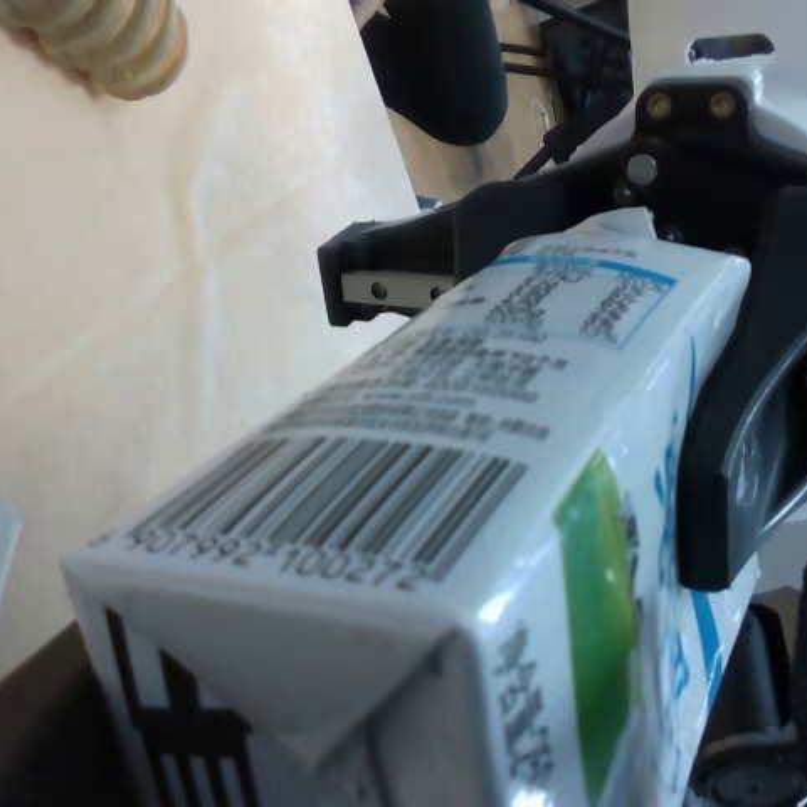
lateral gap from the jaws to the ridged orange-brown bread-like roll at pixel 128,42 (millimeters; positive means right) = -126
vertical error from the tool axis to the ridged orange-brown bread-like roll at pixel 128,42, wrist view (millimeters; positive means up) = 43
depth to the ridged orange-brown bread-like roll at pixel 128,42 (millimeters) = 393
